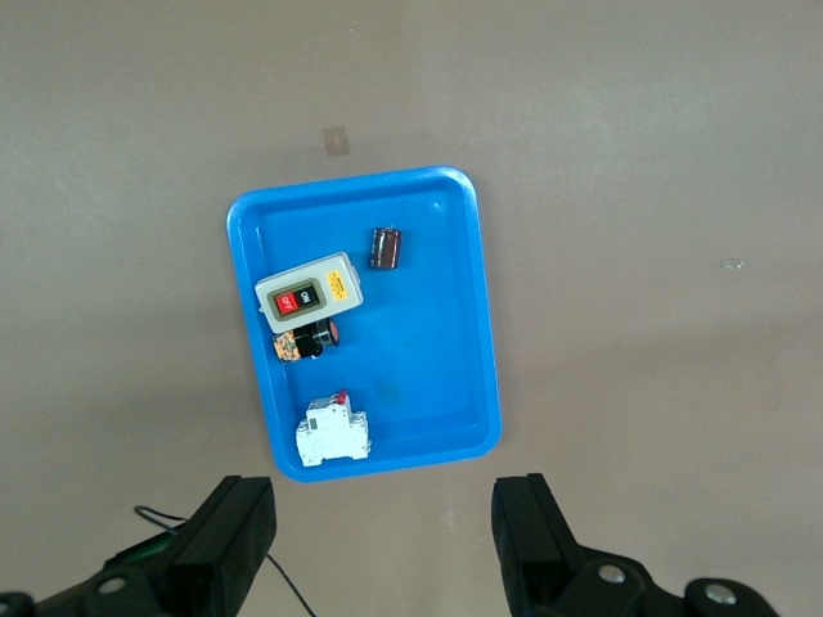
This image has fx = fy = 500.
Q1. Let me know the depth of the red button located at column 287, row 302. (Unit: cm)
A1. The depth is 51.0 centimetres.

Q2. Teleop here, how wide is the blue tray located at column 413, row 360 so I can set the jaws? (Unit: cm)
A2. Looks like 26.2 centimetres.

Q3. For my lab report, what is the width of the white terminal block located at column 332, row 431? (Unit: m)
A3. Around 0.081 metres, I'd say.

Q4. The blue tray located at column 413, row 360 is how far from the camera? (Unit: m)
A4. About 0.585 metres.

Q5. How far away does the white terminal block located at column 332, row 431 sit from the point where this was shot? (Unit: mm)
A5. Close to 557 millimetres.

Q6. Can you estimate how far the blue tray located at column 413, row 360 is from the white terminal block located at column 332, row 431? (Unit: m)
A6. I'd say 0.122 metres.

